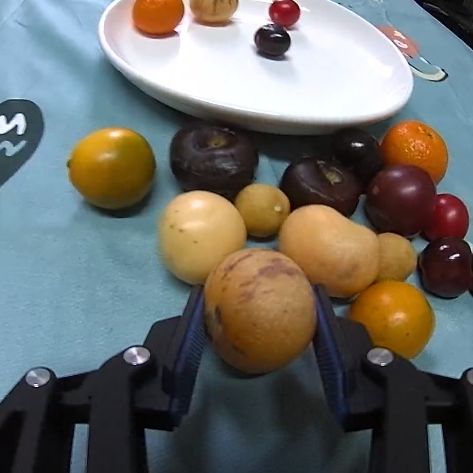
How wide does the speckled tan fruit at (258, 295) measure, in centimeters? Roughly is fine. Approx. 3 centimeters.
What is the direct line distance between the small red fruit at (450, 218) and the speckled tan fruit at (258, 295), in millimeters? Approx. 133 millimeters.
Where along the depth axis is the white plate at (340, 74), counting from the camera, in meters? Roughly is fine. Approx. 0.27 meters.
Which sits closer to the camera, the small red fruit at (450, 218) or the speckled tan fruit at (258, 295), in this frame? The speckled tan fruit.
